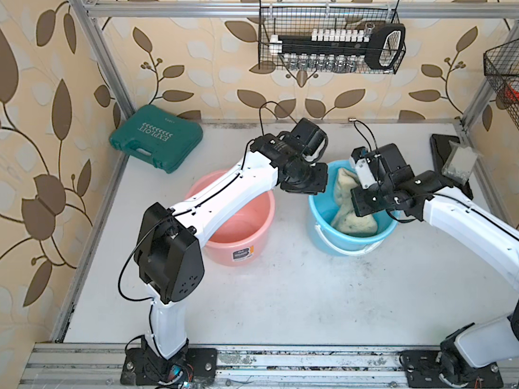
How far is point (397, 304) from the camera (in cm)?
84.1
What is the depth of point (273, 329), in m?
0.82
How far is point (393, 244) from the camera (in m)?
0.94
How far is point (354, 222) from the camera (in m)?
0.84
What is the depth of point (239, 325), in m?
0.81
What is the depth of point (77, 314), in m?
0.84
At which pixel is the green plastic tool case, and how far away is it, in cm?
(165, 138), 110.9 cm
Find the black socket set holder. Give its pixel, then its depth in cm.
(376, 46), 84.8 cm
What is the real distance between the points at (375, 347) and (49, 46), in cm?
102.3
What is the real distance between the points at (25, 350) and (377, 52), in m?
1.05
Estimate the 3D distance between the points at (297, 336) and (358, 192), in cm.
35.8
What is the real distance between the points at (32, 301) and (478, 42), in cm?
133.0
